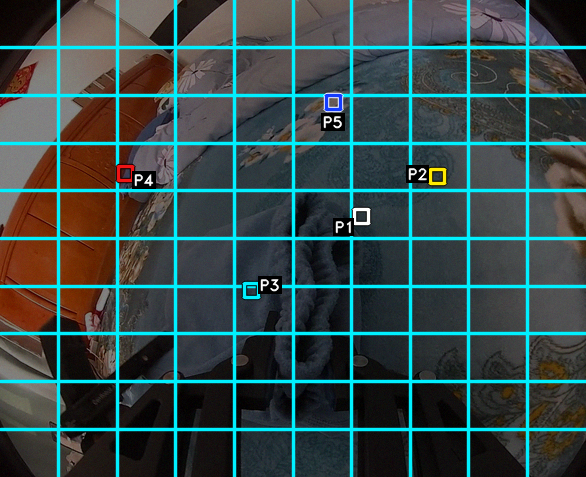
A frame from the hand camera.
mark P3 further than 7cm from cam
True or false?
true
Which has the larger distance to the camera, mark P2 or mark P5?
mark P5
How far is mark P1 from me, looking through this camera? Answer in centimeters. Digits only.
16.9
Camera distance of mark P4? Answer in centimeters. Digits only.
66.5
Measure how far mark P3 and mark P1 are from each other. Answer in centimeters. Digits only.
10.0
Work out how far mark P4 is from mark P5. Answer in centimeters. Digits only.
84.9
